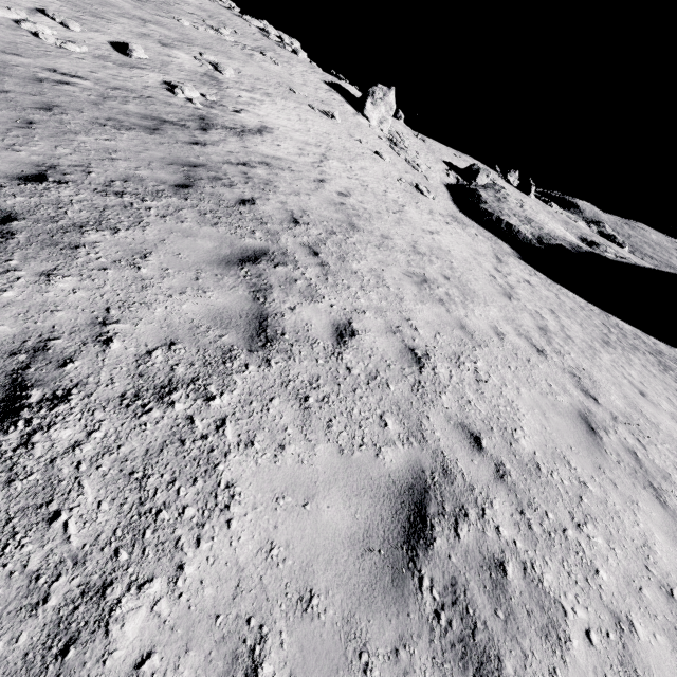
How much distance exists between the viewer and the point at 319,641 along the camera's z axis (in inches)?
76.7

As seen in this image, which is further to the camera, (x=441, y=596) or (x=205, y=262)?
(x=205, y=262)

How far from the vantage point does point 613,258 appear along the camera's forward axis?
968 inches

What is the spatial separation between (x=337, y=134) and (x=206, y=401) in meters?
22.9

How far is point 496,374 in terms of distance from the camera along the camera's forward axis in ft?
17.7

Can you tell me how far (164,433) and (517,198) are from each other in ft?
196

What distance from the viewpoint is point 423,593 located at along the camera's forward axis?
7.72 ft

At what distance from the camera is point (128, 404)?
2.63 metres

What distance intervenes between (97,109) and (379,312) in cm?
926

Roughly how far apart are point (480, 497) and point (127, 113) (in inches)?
480

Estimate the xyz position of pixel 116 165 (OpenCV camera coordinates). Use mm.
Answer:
(-4000, -3122, 6109)

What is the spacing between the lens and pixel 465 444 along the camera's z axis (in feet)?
12.1

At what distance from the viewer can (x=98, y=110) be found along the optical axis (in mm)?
8578

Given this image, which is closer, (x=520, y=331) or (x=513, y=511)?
(x=513, y=511)

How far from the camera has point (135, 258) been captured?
411 centimetres

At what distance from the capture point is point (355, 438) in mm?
3205

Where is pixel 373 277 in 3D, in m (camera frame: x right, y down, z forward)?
(0.68, -1.17, 6.52)

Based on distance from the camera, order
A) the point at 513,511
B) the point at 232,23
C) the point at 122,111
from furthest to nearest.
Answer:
the point at 232,23, the point at 122,111, the point at 513,511

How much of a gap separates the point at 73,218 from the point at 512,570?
6.06 metres

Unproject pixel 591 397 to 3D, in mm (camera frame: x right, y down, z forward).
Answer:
(4771, 1106, 6375)

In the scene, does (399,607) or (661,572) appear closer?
(399,607)

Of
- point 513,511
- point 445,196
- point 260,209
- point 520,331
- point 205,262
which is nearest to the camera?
point 513,511

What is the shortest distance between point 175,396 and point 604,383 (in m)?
8.42
